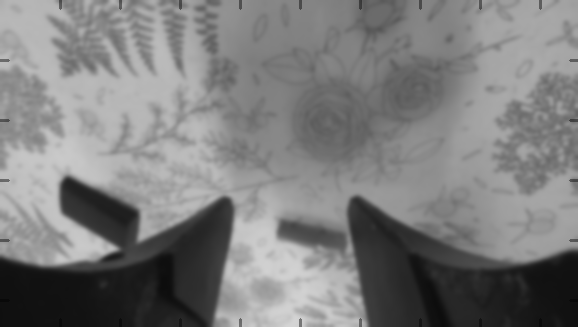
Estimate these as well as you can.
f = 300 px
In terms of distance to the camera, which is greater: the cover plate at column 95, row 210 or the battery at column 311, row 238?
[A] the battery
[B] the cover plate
[B]
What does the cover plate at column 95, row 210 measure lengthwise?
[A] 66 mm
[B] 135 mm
[A]
